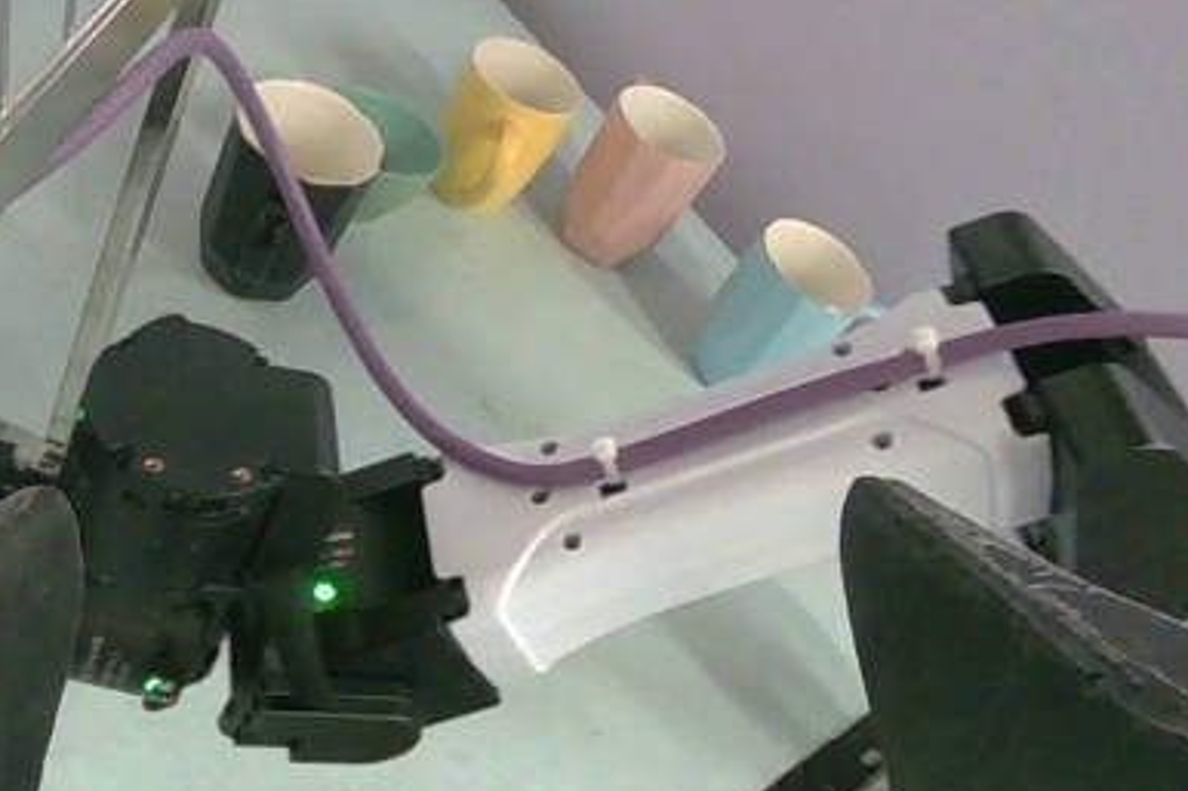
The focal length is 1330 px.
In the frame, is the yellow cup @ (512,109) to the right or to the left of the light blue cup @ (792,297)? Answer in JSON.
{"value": "left"}
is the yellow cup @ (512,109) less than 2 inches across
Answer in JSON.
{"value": false}
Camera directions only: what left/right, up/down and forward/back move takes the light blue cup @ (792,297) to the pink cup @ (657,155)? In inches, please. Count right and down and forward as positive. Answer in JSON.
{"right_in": -3, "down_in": -4, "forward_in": 1}
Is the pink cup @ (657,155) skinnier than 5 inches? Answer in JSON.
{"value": true}
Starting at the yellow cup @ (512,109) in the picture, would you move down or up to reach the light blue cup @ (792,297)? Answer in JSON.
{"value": "down"}
